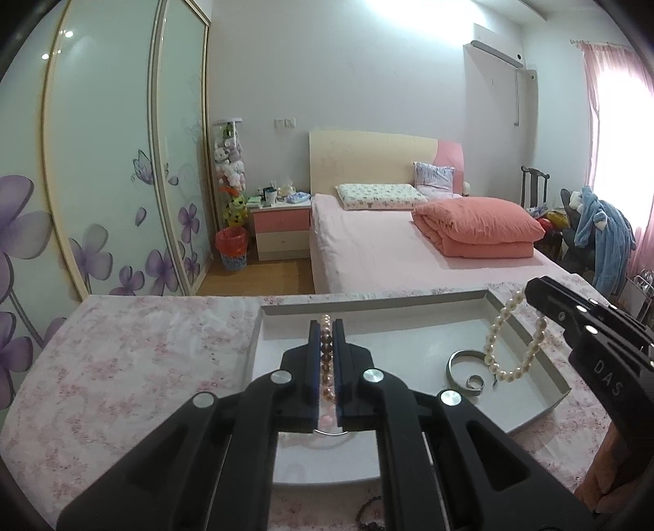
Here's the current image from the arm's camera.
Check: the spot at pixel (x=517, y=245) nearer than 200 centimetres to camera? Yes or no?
yes
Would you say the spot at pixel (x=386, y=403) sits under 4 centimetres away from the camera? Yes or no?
no
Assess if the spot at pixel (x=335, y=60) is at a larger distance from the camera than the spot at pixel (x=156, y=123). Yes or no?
yes
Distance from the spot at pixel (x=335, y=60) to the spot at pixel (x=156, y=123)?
around 152.7 centimetres
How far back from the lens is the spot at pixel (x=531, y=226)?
around 103.2 centimetres
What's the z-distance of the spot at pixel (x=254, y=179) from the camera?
around 201.7 centimetres
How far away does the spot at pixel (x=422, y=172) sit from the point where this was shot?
around 196.0 centimetres
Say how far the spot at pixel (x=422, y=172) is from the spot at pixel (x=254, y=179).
around 144.9 centimetres
